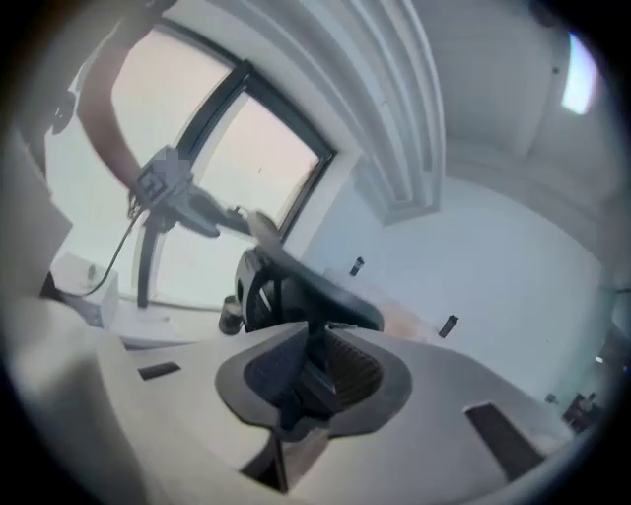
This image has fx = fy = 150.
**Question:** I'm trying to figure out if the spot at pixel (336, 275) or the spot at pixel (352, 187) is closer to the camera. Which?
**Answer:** the spot at pixel (352, 187)

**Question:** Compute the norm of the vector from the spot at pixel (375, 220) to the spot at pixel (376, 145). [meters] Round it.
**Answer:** 0.8 m

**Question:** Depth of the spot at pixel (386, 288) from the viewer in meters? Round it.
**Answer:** 1.6 m

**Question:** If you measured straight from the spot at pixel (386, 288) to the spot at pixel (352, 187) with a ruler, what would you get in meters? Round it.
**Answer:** 1.2 m

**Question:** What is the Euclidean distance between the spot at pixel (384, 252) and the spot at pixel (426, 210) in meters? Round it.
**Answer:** 0.7 m

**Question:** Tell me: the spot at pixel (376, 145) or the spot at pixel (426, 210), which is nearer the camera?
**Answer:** the spot at pixel (376, 145)

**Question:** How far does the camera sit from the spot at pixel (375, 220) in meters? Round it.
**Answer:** 1.6 m

